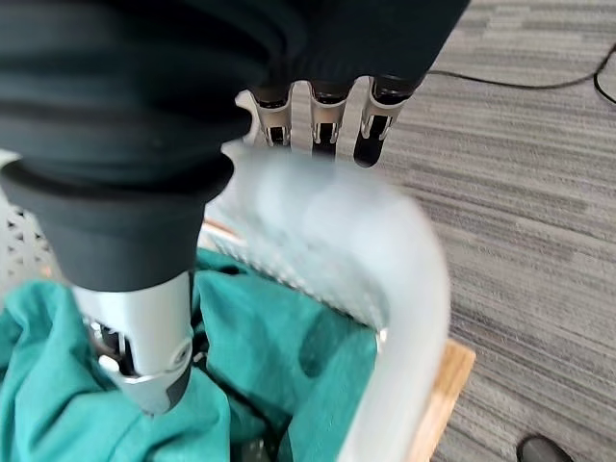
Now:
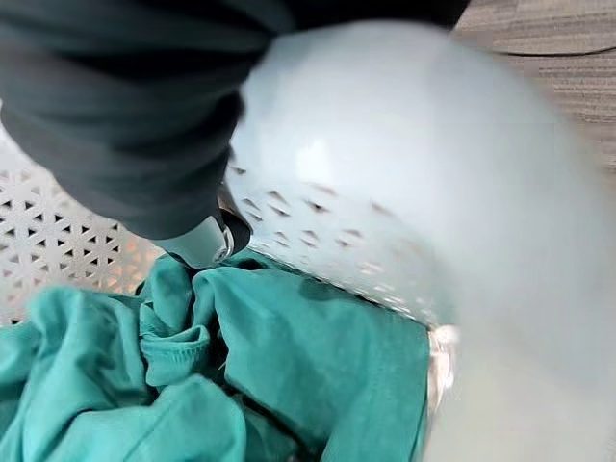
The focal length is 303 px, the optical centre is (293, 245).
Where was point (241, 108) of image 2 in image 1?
moved
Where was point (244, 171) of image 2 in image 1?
moved
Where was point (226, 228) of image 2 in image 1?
moved
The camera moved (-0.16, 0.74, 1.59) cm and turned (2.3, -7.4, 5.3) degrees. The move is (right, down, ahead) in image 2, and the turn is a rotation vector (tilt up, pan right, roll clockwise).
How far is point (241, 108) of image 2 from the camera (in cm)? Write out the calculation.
Match in image 1: it moved, so can't triangulate
Depth by eye: about 6.3 cm
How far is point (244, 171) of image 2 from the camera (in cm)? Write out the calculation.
Match in image 1: it moved, so can't triangulate
Depth by eye: about 7.8 cm
